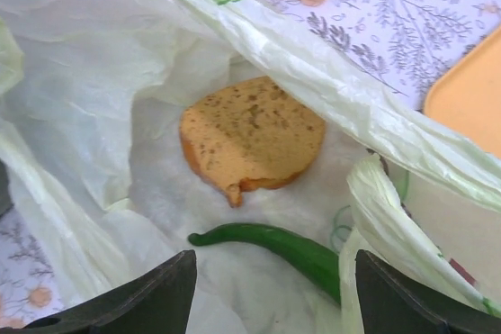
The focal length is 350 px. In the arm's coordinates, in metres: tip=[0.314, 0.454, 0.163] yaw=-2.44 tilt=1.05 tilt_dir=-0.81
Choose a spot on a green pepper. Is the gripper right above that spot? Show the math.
Green pepper: pixel (308, 257)
Where the gripper would land: (294, 267)
Gap right in the image: about 0.011 m
Gap up in the image: about 0.007 m
Image right, in the arm's axes = (cos(yaw), sin(yaw)) = (cos(-2.44), sin(-2.44)) = (-0.764, -0.645)
Image up, in the arm's axes = (-sin(yaw), cos(yaw)) = (0.645, -0.764)
Move = gap right * image right + gap up * image up = 0.011 * (-0.764, -0.645) + 0.007 * (0.645, -0.764) = (-0.004, -0.012) m
New position = tip + move = (0.314, 0.454) + (-0.004, -0.012) = (0.310, 0.442) m
Length of the move = sqrt((-0.004)^2 + (-0.012)^2) = 0.013 m
Lined up (within 0.02 m)? 0.013 < 0.02, so yes
